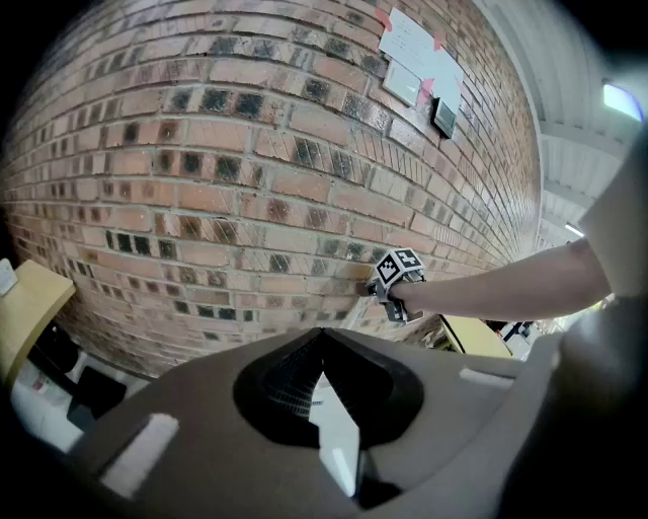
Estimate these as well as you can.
Question: Straight-line distance, the spot at <390, 315> to the spot at <405, 294>? Measure in m. Roughly is fine.
Answer: roughly 0.08m

Question: Straight-line distance, the spot at <275, 270> to the spot at <269, 158>? Measure in m. Roughly is fine.
Answer: roughly 0.24m

Question: Straight-line distance, the spot at <402, 160> to the spot at <252, 141>? Measure in m. Roughly is fine.
Answer: roughly 0.32m

